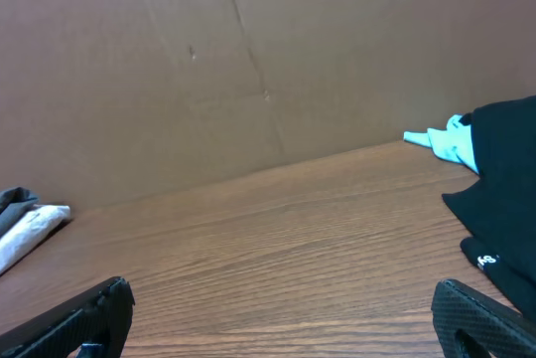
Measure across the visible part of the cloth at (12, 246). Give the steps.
True size ~ 5.0 cm
Endpoints: (3, 235), (21, 257)
Size in pixels = sqrt((21 - 3)**2 + (257 - 235)**2) = 28 px
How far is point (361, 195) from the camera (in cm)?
47.3
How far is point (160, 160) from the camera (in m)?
0.672
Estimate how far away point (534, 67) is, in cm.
53.6
